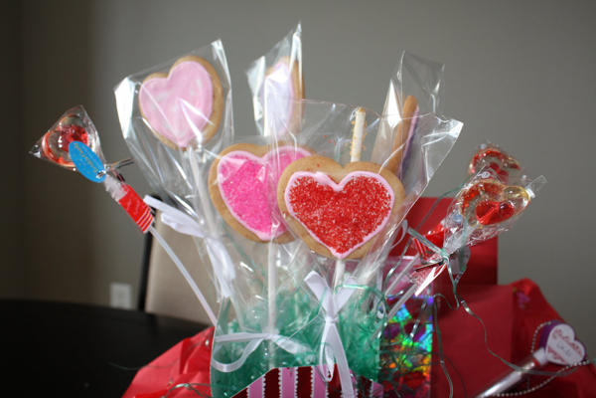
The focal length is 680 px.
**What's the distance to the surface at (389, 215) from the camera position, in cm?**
Somewhere near 44 cm.

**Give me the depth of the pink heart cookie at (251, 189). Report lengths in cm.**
The depth is 48 cm.

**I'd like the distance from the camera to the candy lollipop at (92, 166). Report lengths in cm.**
47 cm from the camera.

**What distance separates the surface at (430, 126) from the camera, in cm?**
Estimated at 43 cm.

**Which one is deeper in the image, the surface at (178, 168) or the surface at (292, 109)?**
It would be the surface at (178, 168).

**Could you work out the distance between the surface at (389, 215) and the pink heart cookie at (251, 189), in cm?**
It comes to 10 cm.

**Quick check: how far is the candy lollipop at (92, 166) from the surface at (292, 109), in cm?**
It comes to 15 cm.

